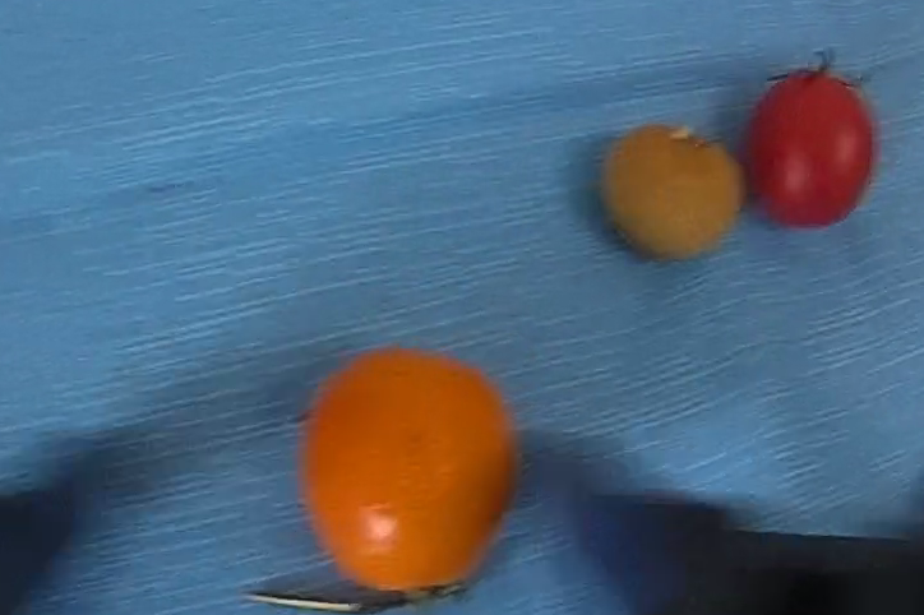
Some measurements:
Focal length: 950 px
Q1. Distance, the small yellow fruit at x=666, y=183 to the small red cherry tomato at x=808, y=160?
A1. 0.034 meters

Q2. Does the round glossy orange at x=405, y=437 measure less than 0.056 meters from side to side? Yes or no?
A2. Yes

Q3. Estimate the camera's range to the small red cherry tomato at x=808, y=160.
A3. 0.179 meters

